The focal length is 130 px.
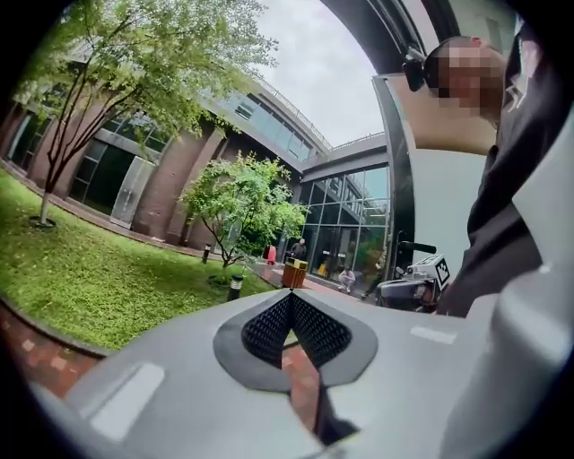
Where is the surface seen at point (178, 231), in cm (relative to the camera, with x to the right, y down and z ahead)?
(-404.9, 15.0, 421.1)

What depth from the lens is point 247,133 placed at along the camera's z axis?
5.41 m

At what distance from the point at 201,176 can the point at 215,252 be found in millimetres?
3858

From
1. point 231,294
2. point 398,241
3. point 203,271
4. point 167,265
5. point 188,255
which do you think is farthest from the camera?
point 188,255

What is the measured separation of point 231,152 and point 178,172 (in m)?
2.52

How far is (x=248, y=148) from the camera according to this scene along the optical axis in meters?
6.11

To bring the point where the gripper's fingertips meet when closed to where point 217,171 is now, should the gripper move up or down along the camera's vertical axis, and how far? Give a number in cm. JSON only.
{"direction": "up", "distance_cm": 109.8}

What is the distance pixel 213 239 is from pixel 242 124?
5.37 m

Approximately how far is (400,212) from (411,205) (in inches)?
2.02

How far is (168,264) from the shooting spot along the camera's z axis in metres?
2.21

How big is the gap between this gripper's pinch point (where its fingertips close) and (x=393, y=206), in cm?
53.8

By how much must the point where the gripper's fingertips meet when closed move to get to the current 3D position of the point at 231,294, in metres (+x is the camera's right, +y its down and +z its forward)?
(-0.716, 0.784, 1.411)

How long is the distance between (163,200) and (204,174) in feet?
11.90

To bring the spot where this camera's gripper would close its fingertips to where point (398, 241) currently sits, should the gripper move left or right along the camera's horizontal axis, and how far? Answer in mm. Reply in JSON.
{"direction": "right", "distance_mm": 381}

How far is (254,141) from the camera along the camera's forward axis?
5833 mm

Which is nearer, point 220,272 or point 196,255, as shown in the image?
point 220,272

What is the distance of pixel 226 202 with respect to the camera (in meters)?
2.21

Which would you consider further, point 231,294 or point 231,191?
point 231,191

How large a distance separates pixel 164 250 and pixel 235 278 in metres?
3.17

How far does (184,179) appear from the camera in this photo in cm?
441.7

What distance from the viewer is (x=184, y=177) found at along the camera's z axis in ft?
14.46

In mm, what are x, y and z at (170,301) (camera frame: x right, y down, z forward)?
(-1425, 899, 1211)

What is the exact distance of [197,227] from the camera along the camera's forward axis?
4.71 meters

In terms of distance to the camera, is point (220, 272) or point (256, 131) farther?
point (256, 131)

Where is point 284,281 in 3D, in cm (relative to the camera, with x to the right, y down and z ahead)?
(-9.0, 128.4, 312.0)

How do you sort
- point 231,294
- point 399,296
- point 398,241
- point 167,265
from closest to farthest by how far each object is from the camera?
point 399,296 → point 398,241 → point 231,294 → point 167,265

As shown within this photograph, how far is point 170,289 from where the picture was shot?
146.0 cm
